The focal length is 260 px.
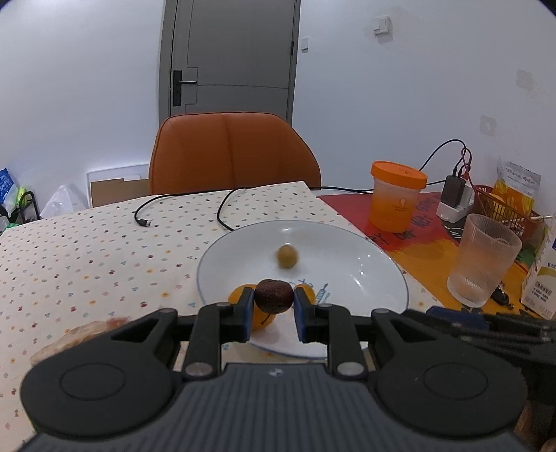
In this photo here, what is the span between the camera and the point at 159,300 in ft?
0.779

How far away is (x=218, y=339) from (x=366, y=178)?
114.6 cm

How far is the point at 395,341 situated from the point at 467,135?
82.8 centimetres

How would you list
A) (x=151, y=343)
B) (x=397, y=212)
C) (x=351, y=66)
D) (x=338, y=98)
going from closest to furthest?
(x=151, y=343)
(x=397, y=212)
(x=351, y=66)
(x=338, y=98)

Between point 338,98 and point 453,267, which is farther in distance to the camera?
point 338,98

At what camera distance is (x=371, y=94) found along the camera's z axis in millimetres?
952

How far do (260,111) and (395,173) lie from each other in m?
1.424

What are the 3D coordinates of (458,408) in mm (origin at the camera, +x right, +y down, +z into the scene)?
(41, 40, 36)

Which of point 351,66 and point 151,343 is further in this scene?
point 351,66

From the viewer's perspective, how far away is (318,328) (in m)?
0.098

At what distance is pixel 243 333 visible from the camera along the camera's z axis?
0.098 metres

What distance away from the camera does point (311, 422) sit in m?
0.041

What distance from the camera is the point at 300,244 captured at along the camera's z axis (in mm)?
319

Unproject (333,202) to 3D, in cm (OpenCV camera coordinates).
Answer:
(11.7, -5.9, 51.2)

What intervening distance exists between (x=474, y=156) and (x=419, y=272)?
0.558 meters

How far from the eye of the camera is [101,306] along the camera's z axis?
21.8cm

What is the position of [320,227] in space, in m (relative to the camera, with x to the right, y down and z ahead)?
(0.058, -0.004, 0.326)

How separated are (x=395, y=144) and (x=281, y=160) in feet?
1.695

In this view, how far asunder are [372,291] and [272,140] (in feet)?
1.779

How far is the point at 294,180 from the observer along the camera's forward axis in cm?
70.9

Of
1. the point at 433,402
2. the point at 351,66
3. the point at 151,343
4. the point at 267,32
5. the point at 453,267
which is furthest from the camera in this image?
the point at 267,32

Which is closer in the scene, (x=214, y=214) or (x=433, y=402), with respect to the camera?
(x=433, y=402)

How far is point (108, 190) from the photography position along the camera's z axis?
1.358 meters
